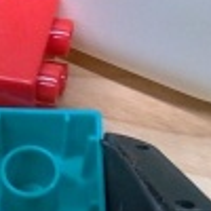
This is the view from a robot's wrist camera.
In the depth comparison of pixel (13,30) and pixel (176,184), the closer one is pixel (176,184).
The camera sees pixel (81,169) at a depth of four inches.
The camera sees pixel (135,152) at a depth of four inches.
Measured from the camera, pixel (193,161) is five inches away.
